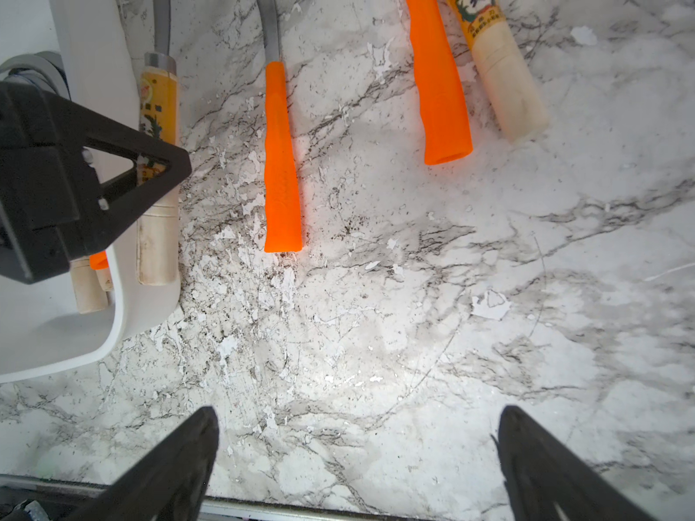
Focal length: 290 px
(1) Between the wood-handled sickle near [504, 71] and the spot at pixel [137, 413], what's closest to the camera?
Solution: The wood-handled sickle near [504, 71].
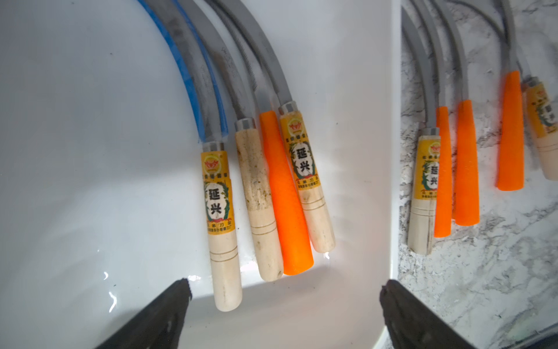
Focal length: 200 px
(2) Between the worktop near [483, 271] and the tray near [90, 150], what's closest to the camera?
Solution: The tray.
